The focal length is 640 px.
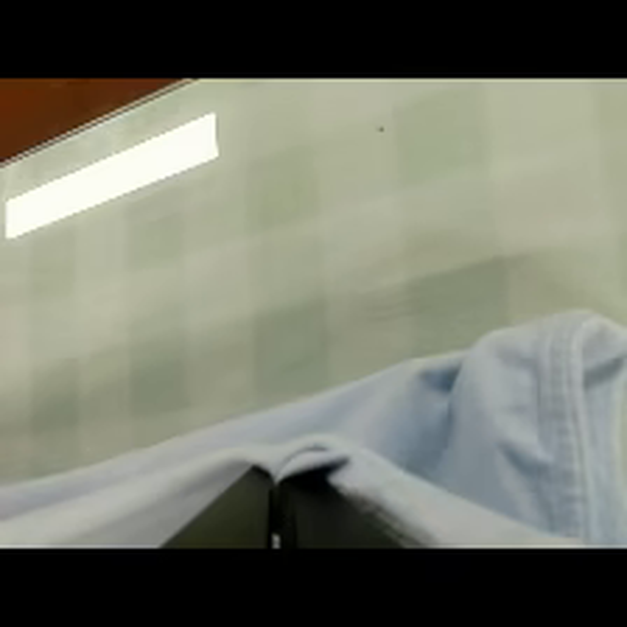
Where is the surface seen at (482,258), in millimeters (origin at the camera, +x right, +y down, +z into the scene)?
(79, -34, 241)

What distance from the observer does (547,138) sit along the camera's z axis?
234 millimetres

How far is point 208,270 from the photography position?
305mm

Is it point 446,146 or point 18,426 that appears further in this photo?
point 18,426

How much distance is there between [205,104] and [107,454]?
0.603 ft

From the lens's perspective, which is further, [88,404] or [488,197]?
[88,404]

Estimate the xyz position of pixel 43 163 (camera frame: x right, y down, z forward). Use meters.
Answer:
(-0.137, -0.111, 0.385)

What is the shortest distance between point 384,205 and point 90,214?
175 millimetres

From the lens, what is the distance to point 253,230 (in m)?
0.295

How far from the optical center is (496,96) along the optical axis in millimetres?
246

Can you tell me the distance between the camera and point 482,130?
0.246 m

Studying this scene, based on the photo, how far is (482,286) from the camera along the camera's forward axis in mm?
240

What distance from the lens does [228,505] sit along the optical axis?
0.152 metres

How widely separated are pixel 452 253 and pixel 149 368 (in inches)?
6.07

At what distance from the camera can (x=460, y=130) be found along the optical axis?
251mm

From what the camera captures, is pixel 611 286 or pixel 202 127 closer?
pixel 611 286

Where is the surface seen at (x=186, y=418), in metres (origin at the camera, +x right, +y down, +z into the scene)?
(-0.040, 0.032, 0.302)

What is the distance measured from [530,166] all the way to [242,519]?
17.2 centimetres

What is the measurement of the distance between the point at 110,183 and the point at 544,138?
0.222 meters

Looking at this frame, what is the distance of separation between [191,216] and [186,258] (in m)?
0.021

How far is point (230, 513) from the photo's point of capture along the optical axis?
147 millimetres
